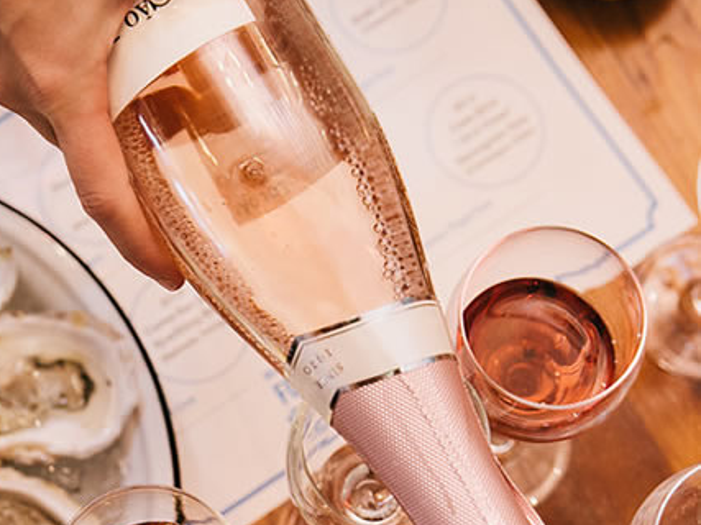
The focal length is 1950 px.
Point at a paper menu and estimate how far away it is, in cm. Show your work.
Position in the image: (432, 109)
Edge pixels: (137, 325), (537, 10)
Span in pixels = sqrt((537 - 137)**2 + (325 - 10)**2) = 509 px
True span ~ 22.1 cm
Distance from the camera = focal length * true span / span in pixels = 1950 * 22.1 / 509 = 84.7 cm
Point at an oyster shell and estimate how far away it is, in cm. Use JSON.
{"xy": [22, 392], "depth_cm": 81.7}
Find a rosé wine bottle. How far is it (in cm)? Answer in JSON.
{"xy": [301, 223], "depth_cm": 67.2}
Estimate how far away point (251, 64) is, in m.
0.678
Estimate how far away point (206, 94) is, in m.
0.673
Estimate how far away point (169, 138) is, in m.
0.682
